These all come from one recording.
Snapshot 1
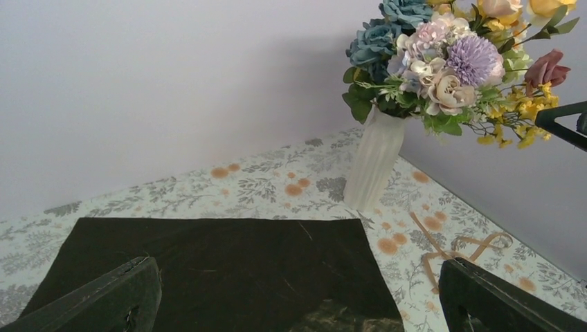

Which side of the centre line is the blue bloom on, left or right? right
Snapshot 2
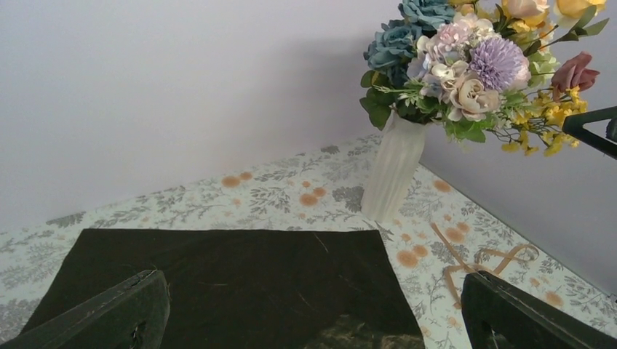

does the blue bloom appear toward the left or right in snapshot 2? right
